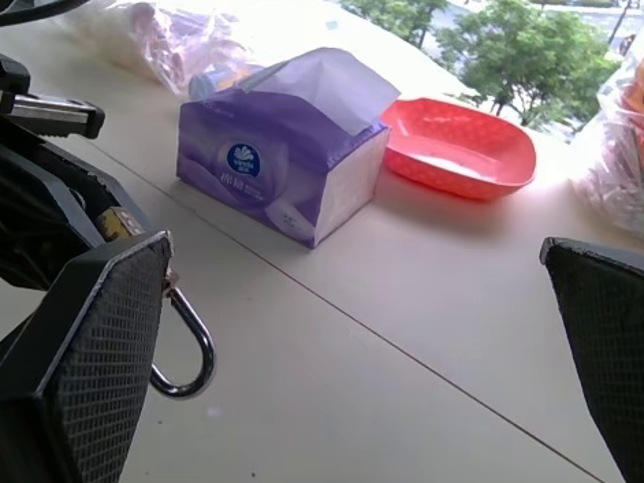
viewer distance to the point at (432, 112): 51.4 centimeters.
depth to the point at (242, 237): 34.8 centimeters.
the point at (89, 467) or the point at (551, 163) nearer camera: The point at (89, 467).
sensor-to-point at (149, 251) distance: 9.0 centimeters.
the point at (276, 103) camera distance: 32.4 centimeters.
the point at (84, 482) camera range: 6.2 centimeters.
